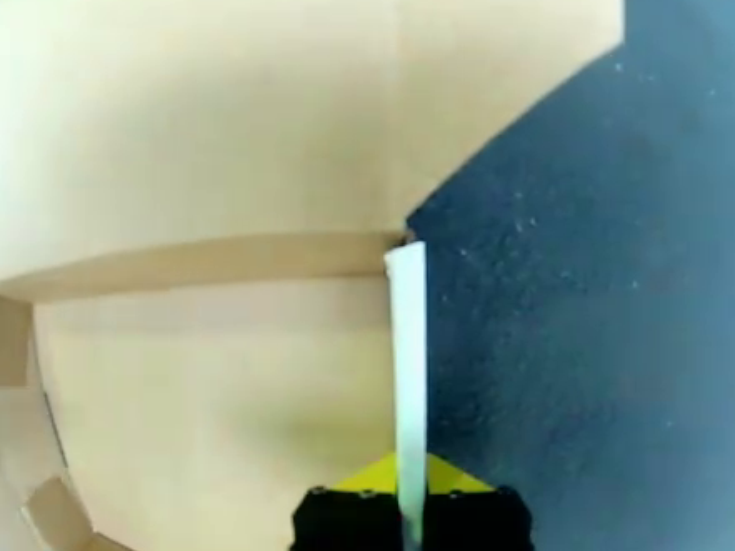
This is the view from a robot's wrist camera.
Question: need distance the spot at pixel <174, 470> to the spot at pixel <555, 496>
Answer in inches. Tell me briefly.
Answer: Around 5.7 in.

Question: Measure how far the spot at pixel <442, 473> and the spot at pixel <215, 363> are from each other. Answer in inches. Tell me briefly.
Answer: 3.1 in or so.

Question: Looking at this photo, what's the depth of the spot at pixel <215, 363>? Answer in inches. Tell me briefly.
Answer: Looks like 4.2 in.

